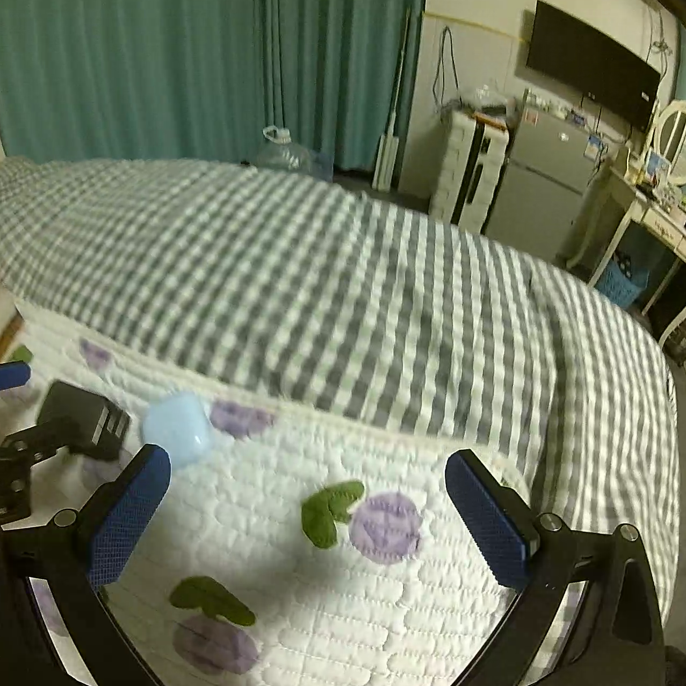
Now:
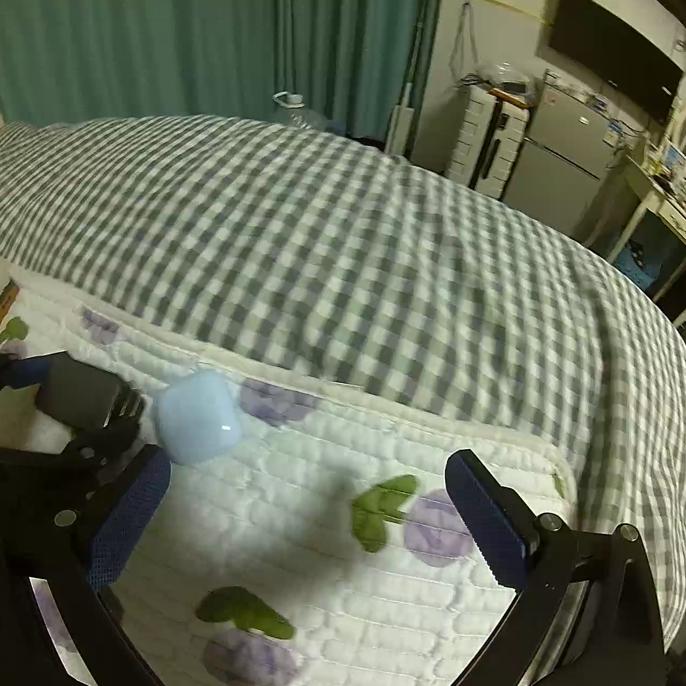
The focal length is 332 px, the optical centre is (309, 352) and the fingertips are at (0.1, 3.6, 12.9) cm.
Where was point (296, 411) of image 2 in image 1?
[257, 425]
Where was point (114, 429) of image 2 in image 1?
[102, 442]
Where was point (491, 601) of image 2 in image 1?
[441, 599]
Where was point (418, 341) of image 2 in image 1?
[365, 363]
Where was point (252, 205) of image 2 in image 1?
[225, 247]
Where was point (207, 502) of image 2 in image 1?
[181, 503]
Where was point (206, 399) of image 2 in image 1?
[183, 416]
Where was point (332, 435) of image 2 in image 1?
[287, 446]
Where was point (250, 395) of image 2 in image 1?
[219, 413]
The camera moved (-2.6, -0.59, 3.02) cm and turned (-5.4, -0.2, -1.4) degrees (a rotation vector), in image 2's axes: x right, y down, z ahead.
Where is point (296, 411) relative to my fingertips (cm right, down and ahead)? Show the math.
In image 1: (257, 425)
Lens distortion: small
Without the rotation = (257, 425) rotated by (5.4, 0.2, 1.4) degrees = (258, 391)
Parallax in x = 258 - 296 = -38 px
Pixels from centre = 258 - 309 = -51 px
Depth = (focal length · move right - pixels from centre · move ahead) / parallax = (332 · (-2.6) - (-51) · 3.02) / (-38) = (-863.2 - (-154.02)) / (-38) = -709.18 / (-38) = 18.7 cm
Right of the camera = (x - centre x) · depth / focal length = (296 - 309) · 18.7 / 332 = -0.7 cm
Down from the camera = (y - centre y) · depth / focal length = (411 - 352) · 18.7 / 332 = 3.3 cm
Offset = (right, down, depth) - fingertips = (-0.7, 3.3, 18.7) - (0.1, 3.6, 12.9) = (-0.8, -0.3, 5.8) cm
Would the fingertips close on that exact spot? no
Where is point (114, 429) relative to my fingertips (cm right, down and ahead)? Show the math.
In image 1: (102, 442)
Lens distortion: too large to triangulate
Estimated depth ≈ 15.4 cm
Right of the camera ≈ -10.6 cm
Down from the camera ≈ 4.1 cm
Offset = (right, down, depth) - fingertips = (-10.6, 4.1, 15.4) - (0.1, 3.6, 12.9) = (-10.7, 0.5, 2.5) cm
Would the fingertips close on that exact spot? no
